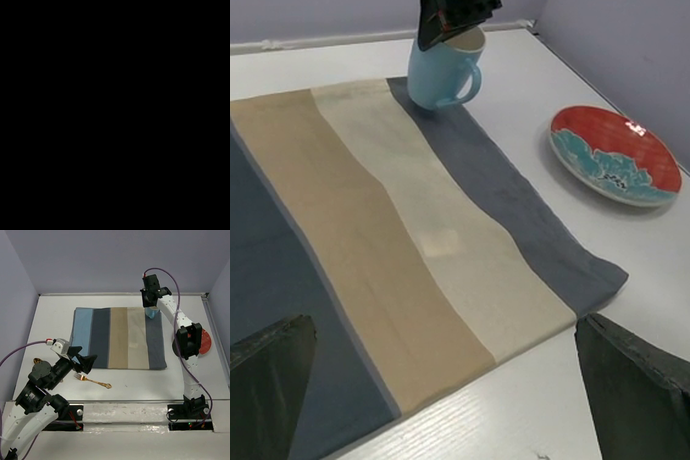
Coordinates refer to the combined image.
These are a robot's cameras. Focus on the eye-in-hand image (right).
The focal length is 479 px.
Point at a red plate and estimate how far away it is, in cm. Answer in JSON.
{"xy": [616, 153], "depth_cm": 73.8}
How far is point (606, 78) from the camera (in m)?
0.90
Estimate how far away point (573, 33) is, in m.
0.92
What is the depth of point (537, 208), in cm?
61.2
